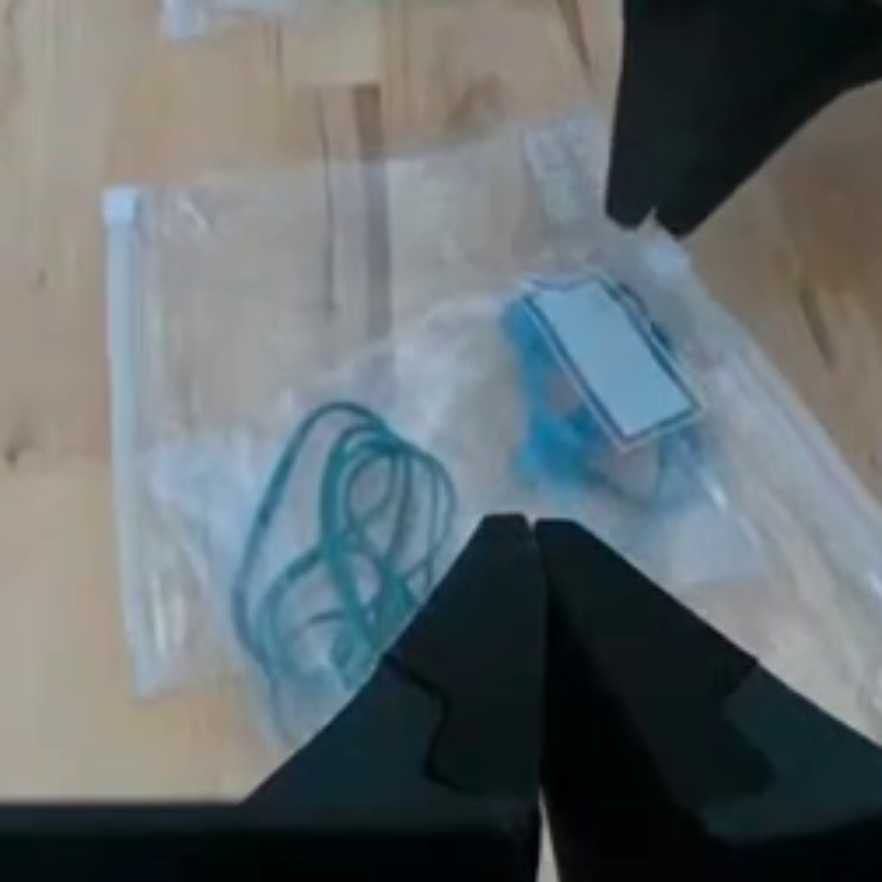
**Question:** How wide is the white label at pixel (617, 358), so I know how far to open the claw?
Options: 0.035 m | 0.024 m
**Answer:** 0.024 m

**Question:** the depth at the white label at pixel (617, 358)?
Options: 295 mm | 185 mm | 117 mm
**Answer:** 295 mm

